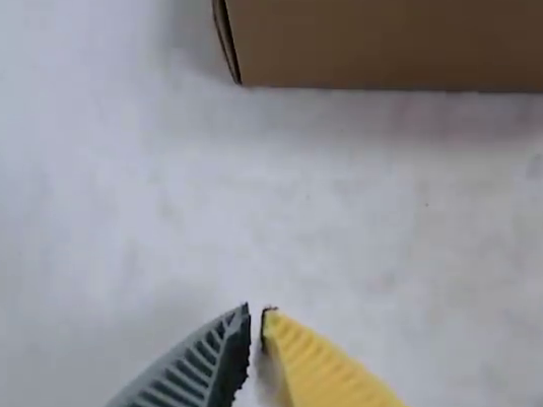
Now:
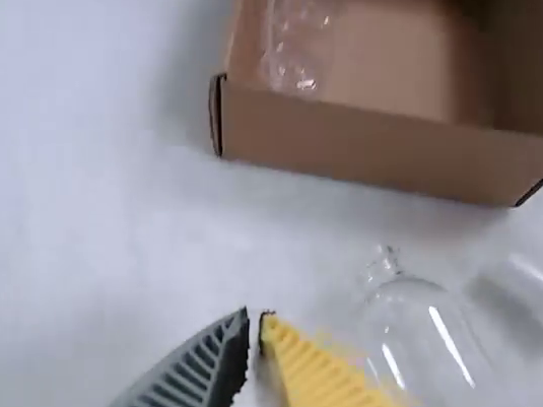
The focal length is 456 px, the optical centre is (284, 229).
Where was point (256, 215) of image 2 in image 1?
[285, 143]
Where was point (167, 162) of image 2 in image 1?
[182, 98]
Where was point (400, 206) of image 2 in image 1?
[454, 110]
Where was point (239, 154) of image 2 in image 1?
[258, 78]
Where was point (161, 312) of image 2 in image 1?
[193, 260]
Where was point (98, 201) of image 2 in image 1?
[114, 150]
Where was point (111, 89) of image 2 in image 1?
[112, 27]
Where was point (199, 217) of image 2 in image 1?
[222, 154]
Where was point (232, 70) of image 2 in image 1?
out of view
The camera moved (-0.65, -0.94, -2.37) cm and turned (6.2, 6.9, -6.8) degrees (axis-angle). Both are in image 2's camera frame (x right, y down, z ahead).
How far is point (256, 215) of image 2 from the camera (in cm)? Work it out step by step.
Same point in image 1: (285, 143)
Lens distortion: small
With the camera's turn undone = (285, 143) rotated by (-6.2, -6.9, 6.8) degrees = (238, 190)
Disparity in y = 190 - 215 = -25 px
Pixels from centre = 190 - 229 = -39 px
Depth = (focal length * move down - pixels from centre * move ahead) / disparity = (456 * (-0.94) - (-39) * (-2.37)) / (-25) = (-428.64 - 92.43) / (-25) = -521.07 / (-25) = 20.8 cm
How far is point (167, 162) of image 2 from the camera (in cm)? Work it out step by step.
Same point in image 1: (182, 98)
Lens distortion: small
With the camera's turn undone = (182, 98) rotated by (-6.2, -6.9, 6.8) degrees = (140, 132)
Disparity in y = 132 - 162 = -30 px
Pixels from centre = 132 - 229 = -97 px
Depth = (focal length * move down - pixels from centre * move ahead) / disparity = (456 * (-0.94) - (-97) * (-2.37)) / (-30) = (-428.64 - 229.89) / (-30) = -658.53 / (-30) = 22.0 cm
